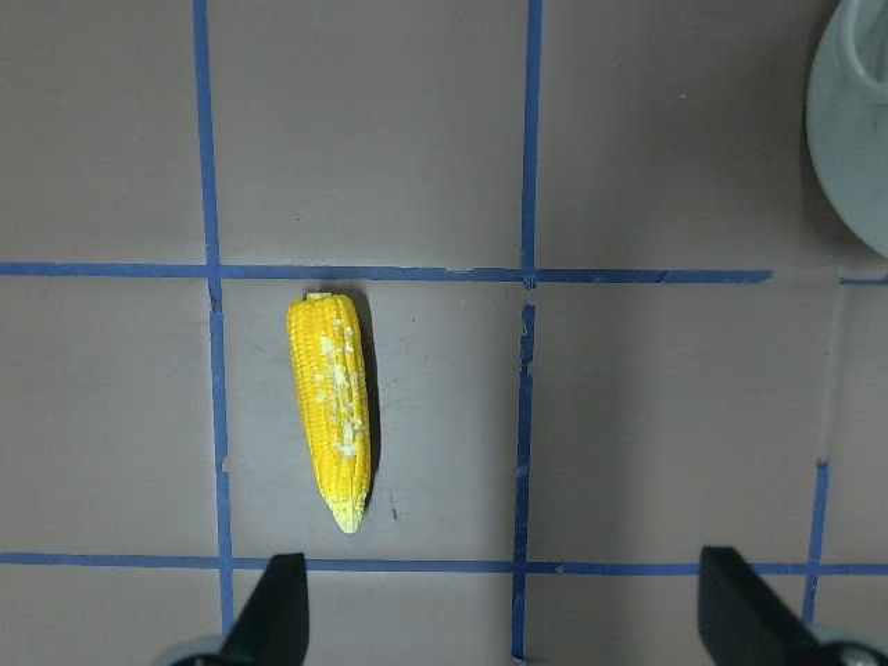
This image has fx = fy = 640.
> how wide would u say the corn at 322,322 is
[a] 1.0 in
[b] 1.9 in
b
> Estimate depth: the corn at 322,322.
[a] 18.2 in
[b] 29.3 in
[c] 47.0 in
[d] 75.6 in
a
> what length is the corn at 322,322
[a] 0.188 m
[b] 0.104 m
a
